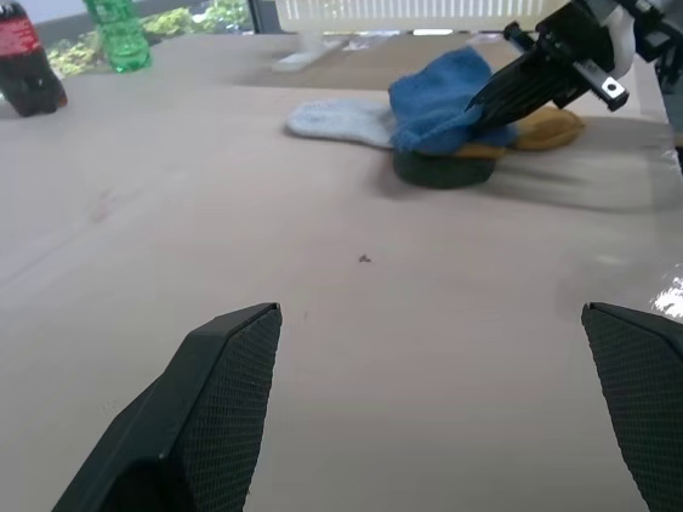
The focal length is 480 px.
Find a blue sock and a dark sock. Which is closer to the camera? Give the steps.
Blue sock: at (430, 100), depth ≈ 36.2 cm
Dark sock: at (416, 169), depth ≈ 32.6 cm
Compare the depths: 32.6 < 36.2
Answer: dark sock
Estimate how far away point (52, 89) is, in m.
0.48
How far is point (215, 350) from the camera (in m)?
0.07
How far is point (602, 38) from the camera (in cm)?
27.8
